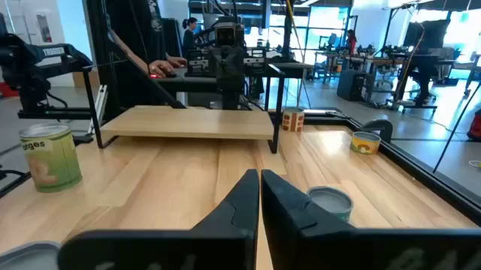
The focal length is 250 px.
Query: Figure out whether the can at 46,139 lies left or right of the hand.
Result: It's left for the can at 46,139.
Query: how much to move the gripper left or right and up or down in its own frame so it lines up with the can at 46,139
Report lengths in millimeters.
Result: It's 301 mm to the left and 76 mm down.
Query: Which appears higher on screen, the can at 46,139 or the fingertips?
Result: The can at 46,139 is higher in the photo.
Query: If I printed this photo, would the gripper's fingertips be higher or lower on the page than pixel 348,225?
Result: In the photo, the gripper's fingertips appear higher than pixel 348,225.
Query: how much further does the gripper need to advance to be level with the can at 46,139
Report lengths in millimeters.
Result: Something like 247 mm.
